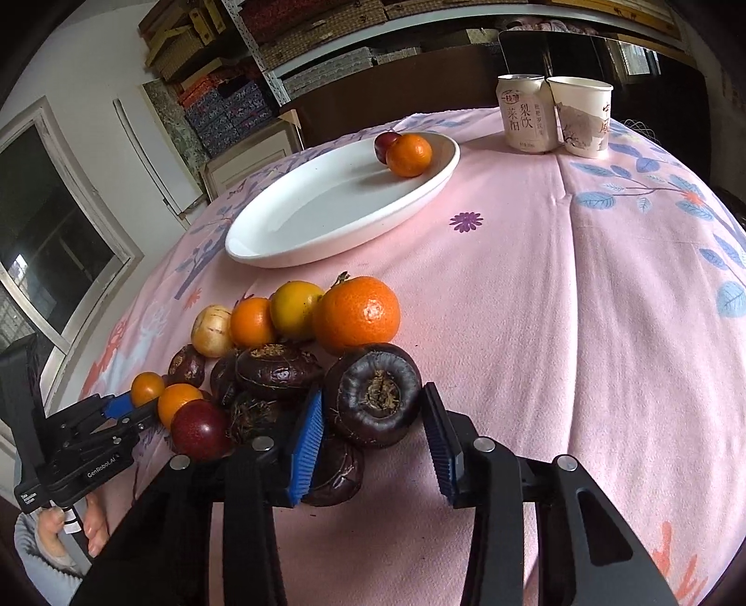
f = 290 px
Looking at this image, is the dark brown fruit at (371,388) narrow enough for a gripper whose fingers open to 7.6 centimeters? Yes.
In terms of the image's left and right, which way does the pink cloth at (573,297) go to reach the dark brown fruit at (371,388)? left
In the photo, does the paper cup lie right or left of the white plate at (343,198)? right
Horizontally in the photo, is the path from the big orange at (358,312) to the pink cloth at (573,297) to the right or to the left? right
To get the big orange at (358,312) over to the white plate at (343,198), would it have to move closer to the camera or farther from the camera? farther
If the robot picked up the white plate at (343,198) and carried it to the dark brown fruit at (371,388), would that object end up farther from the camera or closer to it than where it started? closer
